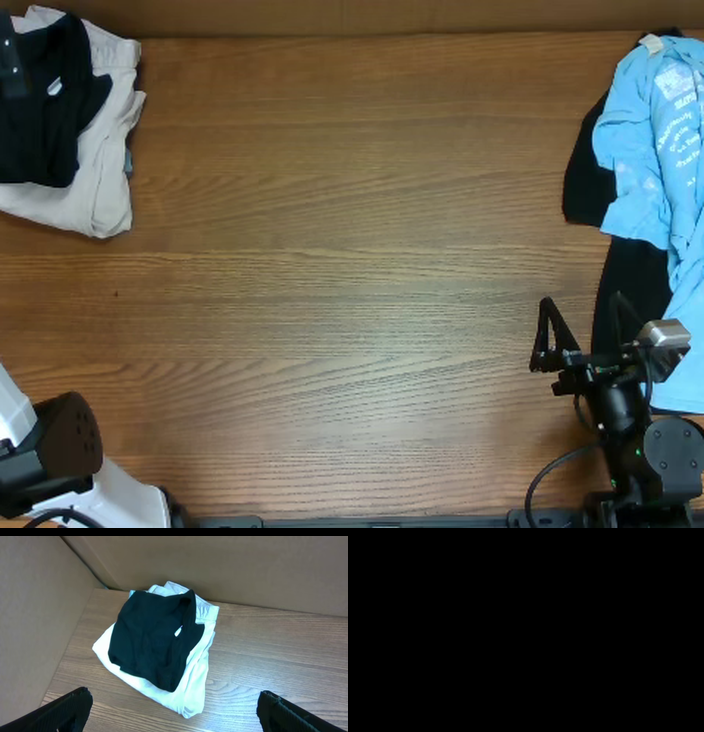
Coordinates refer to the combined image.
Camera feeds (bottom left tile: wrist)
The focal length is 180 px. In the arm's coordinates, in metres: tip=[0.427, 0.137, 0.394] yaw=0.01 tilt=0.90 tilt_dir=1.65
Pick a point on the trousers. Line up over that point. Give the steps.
Trousers: pixel (190, 691)
Going straight down, the gripper lands at: (185, 712)
Gap right in the picture ≈ 0.012 m
Gap up in the picture ≈ 0.048 m
Picture right, in the arm's axes = (cos(yaw), sin(yaw)) = (cos(0.01), sin(0.01)) = (1.000, 0.010)
Picture up, in the arm's axes = (-sin(yaw), cos(yaw)) = (-0.010, 1.000)
Move = gap right · picture right + gap up · picture up = 0.012 · (1.000, 0.010) + 0.048 · (-0.010, 1.000) = (0.012, 0.048) m
Goal = tip + move = (0.427, 0.137) + (0.012, 0.048) = (0.439, 0.185) m
Distance to move = √(0.012² + 0.048²) = 0.049 m
Lined up before the move (within 0.02 m)? 0.049 ≥ 0.02, so no
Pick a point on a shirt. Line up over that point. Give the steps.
Shirt: pixel (152, 639)
Going straight down, the gripper lands at: (185, 712)
Gap right in the picture ≈ -0.075 m
Gap up in the picture ≈ 0.159 m
Picture right, in the arm's axes = (cos(yaw), sin(yaw)) = (cos(0.01), sin(0.01)) = (1.000, 0.010)
Picture up, in the arm's axes = (-sin(yaw), cos(yaw)) = (-0.010, 1.000)
Move = gap right · picture right + gap up · picture up = -0.075 · (1.000, 0.010) + 0.159 · (-0.010, 1.000) = (-0.077, 0.158) m
Goal = tip + move = (0.427, 0.137) + (-0.077, 0.158) = (0.350, 0.295) m
Distance to move = √((-0.077)² + 0.158²) = 0.176 m
Lined up before the move (within 0.02 m)? 0.176 ≥ 0.02, so no
